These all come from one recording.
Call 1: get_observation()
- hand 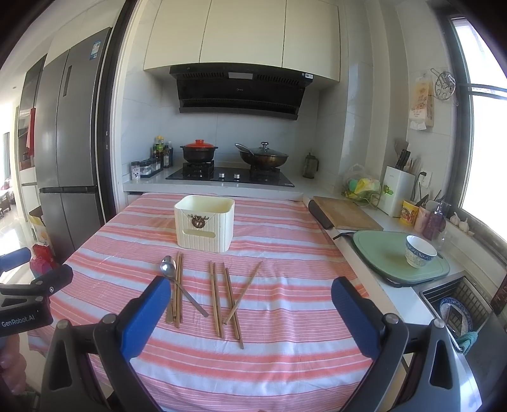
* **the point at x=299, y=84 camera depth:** 1039 mm
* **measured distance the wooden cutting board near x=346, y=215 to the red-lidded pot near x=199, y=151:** 911 mm
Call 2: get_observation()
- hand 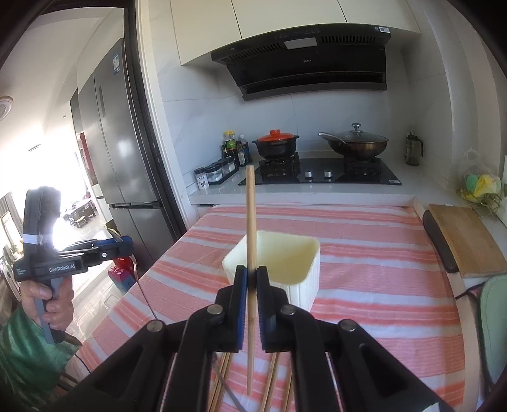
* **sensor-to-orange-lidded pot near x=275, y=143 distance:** 897 mm
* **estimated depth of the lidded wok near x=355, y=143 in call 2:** 689 mm
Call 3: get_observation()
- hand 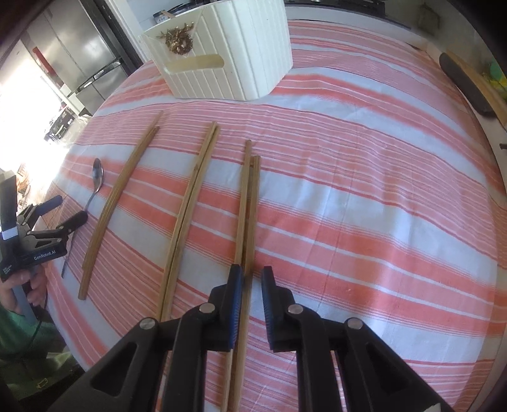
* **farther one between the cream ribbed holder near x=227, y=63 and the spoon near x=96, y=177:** the spoon
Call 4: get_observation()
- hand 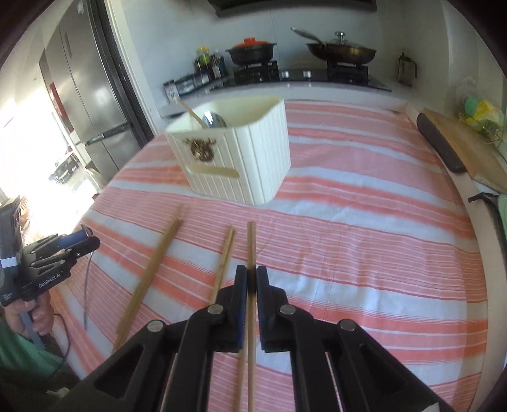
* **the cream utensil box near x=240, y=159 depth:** 225 mm
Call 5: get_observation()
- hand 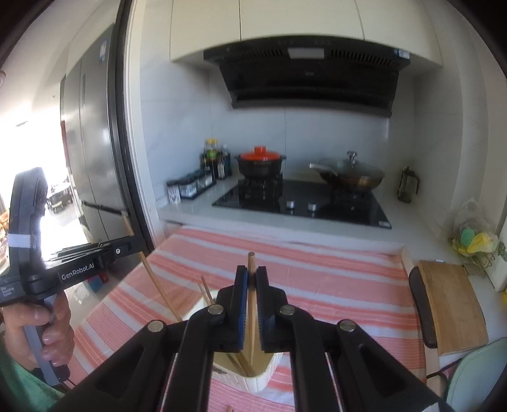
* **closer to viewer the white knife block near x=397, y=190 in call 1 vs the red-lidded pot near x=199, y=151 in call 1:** the white knife block
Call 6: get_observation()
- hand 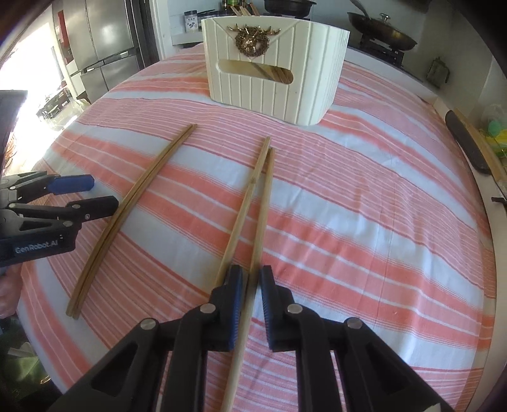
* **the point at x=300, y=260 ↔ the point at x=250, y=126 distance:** 150 mm
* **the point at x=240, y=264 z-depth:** 127 mm
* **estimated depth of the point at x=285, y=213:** 147 mm
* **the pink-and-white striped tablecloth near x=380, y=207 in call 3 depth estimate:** 123 mm
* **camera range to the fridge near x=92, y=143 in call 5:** 745 mm
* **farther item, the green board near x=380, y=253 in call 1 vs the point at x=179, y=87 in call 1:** the point at x=179, y=87 in call 1
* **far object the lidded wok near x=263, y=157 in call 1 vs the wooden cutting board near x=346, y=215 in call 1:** the lidded wok
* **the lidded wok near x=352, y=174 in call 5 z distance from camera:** 652 mm
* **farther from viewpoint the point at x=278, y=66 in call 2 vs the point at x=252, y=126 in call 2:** the point at x=252, y=126 in call 2
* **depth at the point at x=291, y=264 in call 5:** 569 mm
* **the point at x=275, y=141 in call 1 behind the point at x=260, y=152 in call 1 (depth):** 312 mm
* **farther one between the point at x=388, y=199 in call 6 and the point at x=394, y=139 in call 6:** the point at x=394, y=139 in call 6
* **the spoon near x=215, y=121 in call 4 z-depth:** 311 mm
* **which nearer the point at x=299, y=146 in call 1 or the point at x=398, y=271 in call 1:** the point at x=398, y=271 in call 1
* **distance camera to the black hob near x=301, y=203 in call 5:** 815 mm
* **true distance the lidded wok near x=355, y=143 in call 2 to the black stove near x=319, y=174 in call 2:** 226 mm
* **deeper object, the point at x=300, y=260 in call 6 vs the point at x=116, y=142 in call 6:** the point at x=116, y=142 in call 6
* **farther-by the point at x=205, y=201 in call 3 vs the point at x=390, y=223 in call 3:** 39 mm
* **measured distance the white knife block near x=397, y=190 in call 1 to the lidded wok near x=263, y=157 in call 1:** 774 mm
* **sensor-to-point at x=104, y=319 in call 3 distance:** 135 mm
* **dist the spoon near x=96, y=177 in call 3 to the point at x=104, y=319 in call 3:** 192 mm
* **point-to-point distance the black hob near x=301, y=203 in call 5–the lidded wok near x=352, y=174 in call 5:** 253 mm
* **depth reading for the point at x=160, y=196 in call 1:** 923 mm
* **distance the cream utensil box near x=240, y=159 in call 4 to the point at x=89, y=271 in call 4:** 343 mm
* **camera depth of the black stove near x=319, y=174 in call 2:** 844 mm
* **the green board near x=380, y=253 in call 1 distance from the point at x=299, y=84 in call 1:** 1147 mm
